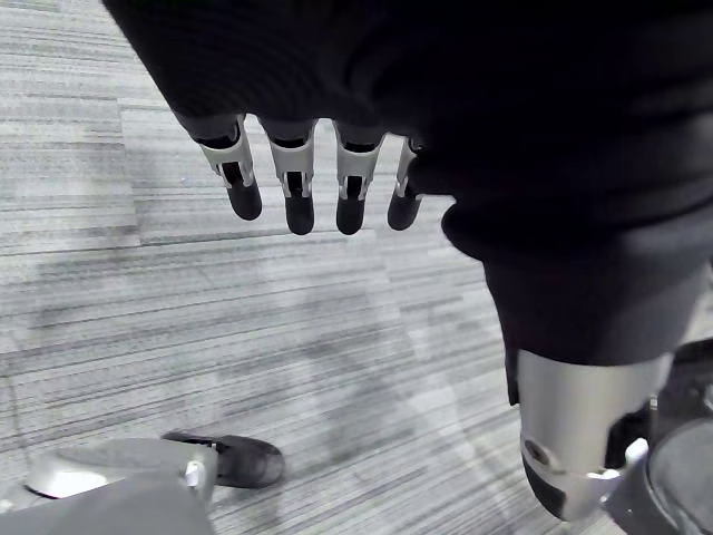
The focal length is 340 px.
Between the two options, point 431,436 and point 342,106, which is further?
point 431,436

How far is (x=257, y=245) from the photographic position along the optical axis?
63.4cm

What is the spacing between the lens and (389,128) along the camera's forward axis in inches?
2.75

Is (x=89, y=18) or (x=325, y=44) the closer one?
(x=325, y=44)

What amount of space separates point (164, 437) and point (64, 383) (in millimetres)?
151

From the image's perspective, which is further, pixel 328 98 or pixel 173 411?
pixel 173 411

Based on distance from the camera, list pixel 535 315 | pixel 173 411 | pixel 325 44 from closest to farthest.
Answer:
pixel 325 44
pixel 535 315
pixel 173 411

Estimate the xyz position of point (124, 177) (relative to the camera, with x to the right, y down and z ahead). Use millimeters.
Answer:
(-411, -172, 575)

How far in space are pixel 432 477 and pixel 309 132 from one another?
0.67m

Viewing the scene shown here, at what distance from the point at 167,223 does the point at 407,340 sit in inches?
19.51

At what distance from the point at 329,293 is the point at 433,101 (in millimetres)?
620

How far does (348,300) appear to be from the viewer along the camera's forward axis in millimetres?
673

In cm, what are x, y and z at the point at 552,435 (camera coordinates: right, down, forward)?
(6.8, 5.7, 12.3)

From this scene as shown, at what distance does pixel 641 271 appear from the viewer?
71 mm

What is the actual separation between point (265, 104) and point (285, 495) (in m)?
0.59

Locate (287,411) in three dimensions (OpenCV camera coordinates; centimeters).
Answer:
(-12.9, 22.2, 56.0)

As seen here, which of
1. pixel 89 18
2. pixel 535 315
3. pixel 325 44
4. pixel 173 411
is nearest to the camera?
pixel 325 44

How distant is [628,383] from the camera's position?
0.10 m

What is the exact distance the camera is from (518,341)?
0.11m

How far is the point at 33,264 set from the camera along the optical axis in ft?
1.60

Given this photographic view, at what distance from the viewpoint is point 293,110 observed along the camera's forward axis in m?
0.07

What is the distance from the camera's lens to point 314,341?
0.62 meters

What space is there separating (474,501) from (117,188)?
0.84 meters
